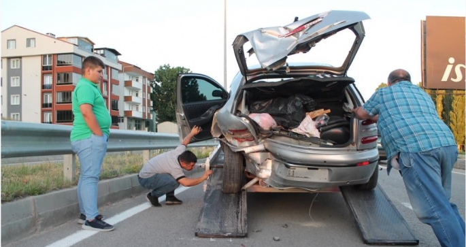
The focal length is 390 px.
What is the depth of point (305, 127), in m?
4.238
